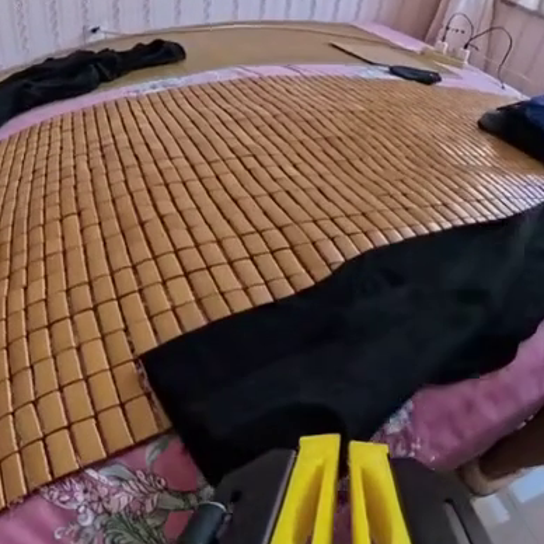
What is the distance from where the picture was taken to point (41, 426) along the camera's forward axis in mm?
322

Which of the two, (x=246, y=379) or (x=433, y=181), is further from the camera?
(x=433, y=181)

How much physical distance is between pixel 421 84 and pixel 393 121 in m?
0.47

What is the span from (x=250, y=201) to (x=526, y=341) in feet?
1.37

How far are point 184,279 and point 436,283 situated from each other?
28.9 centimetres

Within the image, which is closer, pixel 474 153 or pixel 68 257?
pixel 68 257

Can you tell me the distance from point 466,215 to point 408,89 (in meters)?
0.74

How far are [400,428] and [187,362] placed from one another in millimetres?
212

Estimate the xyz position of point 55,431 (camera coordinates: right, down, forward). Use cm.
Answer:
(-20.3, 12.4, 31.7)

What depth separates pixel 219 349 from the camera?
37.6cm

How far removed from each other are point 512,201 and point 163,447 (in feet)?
2.37

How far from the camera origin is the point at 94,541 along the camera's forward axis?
0.25 metres

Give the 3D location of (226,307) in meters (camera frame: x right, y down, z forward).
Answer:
(-0.048, 0.036, 0.423)

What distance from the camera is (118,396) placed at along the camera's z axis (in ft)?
1.14

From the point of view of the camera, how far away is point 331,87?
1069 millimetres

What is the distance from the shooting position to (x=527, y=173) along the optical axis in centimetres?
81.0

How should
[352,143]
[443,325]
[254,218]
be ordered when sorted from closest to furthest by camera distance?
[443,325], [254,218], [352,143]

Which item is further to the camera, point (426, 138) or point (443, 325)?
point (426, 138)

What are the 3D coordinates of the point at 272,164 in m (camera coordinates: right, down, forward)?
(-0.003, -0.182, 0.685)

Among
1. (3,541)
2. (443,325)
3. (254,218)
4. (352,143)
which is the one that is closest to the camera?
(3,541)

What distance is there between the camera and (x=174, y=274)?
0.46 m

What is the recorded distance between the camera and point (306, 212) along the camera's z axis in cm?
57.1

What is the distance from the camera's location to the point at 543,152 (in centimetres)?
87.4
